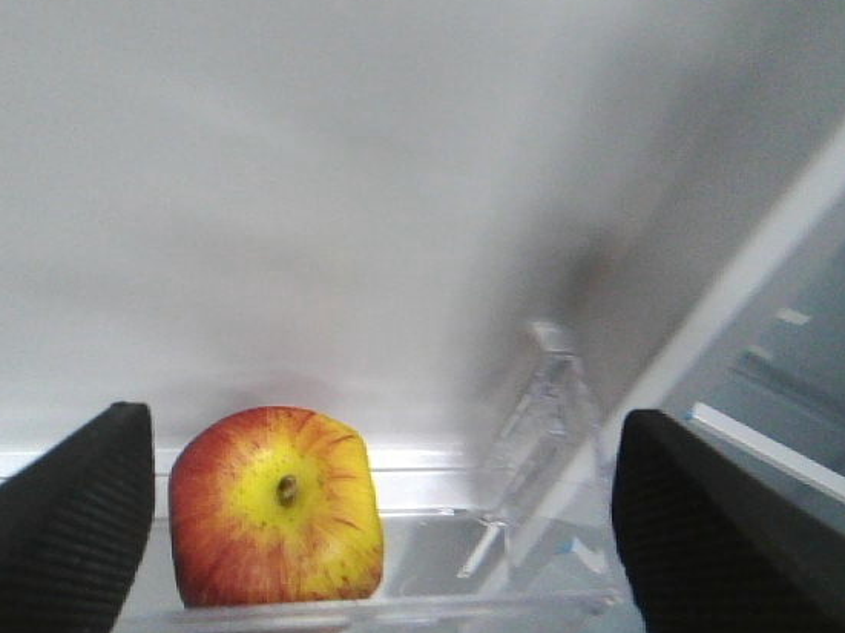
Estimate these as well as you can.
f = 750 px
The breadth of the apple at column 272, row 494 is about 6.0 cm.
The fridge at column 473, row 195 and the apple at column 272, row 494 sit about 10.5 cm from each other.
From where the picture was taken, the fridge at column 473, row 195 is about 22.2 cm away.
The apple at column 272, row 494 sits 21.8 cm from the camera.
